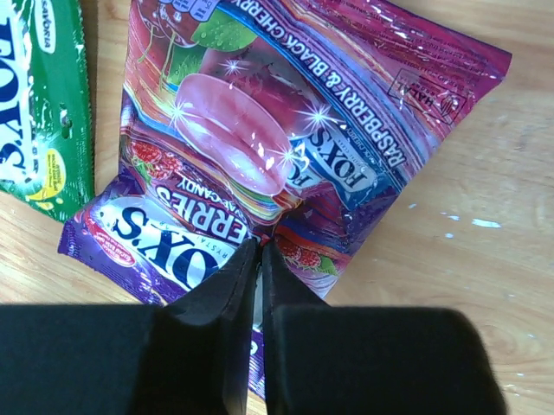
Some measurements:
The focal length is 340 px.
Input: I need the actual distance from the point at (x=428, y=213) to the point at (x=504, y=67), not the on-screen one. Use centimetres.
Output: 5.6 centimetres or so.
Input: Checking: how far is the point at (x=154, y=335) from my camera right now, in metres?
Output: Estimated at 0.036 metres.
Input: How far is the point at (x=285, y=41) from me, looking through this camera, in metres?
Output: Approximately 0.107 metres.
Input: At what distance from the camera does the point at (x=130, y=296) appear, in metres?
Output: It's 0.214 metres away.
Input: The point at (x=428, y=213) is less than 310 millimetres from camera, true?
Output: Yes
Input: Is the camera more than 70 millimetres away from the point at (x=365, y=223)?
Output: Yes
